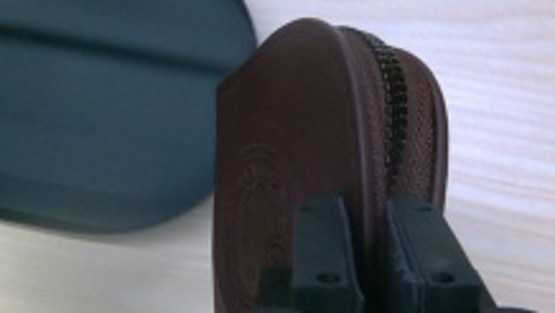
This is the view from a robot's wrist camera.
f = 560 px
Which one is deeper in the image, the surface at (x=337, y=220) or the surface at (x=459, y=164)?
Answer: the surface at (x=459, y=164)
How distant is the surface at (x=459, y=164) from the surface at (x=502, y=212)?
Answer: 3.4 centimetres
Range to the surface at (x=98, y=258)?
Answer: 29.1 centimetres
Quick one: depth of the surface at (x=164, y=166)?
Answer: 29.1 centimetres
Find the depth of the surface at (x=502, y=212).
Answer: 28.3 centimetres
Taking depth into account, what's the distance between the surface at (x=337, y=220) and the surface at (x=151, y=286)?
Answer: 21.7 centimetres
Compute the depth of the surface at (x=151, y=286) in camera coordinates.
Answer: 28.9 centimetres
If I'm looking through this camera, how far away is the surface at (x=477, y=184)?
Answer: 28.5 centimetres
